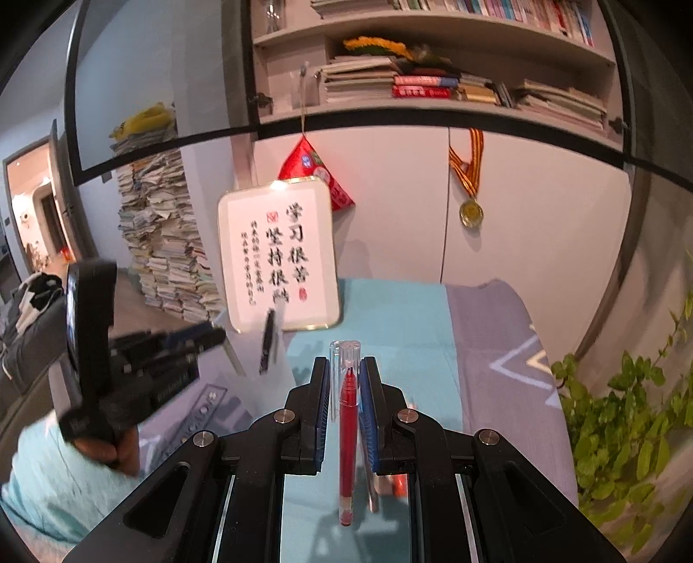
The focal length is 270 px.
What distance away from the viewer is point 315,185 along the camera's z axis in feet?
1.300

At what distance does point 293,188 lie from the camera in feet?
1.301

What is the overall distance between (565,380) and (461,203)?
0.506 meters

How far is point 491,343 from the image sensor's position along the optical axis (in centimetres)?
36.6

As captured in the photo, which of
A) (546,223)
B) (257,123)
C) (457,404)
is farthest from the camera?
(257,123)

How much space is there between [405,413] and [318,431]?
0.094ft

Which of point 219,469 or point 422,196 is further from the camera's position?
point 422,196

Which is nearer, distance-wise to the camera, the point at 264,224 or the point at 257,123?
the point at 264,224

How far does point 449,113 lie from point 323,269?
0.461m

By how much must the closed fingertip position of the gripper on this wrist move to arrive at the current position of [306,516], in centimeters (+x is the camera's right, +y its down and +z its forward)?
(-3.8, 18.1, 6.6)

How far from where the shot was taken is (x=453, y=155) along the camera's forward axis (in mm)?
497

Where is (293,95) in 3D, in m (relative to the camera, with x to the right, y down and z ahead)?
(-0.136, -0.537, 0.555)

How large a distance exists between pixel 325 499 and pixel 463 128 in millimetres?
698

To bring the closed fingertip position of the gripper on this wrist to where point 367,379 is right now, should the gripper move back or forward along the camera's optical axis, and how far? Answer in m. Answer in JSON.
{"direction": "back", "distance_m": 0.024}

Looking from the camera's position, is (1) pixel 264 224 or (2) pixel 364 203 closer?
(1) pixel 264 224

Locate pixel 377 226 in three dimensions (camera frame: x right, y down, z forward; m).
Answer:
(0.083, -0.179, 0.665)

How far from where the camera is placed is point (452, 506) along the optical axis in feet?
0.143

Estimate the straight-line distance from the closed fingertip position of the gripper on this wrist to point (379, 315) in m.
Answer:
0.325

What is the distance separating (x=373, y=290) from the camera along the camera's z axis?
1.692 feet

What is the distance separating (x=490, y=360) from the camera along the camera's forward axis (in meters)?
0.339

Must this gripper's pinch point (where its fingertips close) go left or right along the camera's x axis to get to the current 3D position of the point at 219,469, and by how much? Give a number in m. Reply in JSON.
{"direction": "left", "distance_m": 0.038}

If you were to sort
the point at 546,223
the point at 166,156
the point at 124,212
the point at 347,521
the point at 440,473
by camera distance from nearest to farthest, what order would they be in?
the point at 440,473 → the point at 347,521 → the point at 546,223 → the point at 166,156 → the point at 124,212

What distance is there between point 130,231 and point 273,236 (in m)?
1.335

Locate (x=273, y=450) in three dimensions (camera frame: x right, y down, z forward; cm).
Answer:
(-2.0, 4.3, 6.3)

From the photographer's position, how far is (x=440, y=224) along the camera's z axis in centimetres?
60.8

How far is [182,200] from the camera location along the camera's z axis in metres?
0.857

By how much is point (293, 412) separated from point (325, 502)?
0.697 ft
